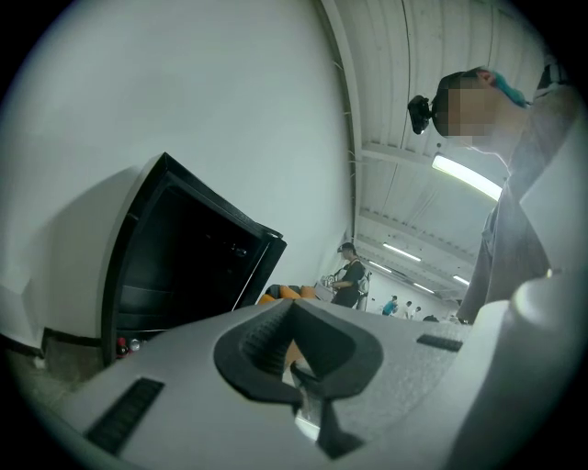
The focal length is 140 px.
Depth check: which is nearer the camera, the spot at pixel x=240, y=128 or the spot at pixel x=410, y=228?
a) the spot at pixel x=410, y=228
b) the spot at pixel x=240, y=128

b)

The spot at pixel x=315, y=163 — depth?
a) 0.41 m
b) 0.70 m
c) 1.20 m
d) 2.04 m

c)

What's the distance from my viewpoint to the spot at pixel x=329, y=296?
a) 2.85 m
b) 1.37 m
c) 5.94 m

a)

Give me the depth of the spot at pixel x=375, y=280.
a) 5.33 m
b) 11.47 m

a)

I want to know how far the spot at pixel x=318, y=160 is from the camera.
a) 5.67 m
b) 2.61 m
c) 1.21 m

c)

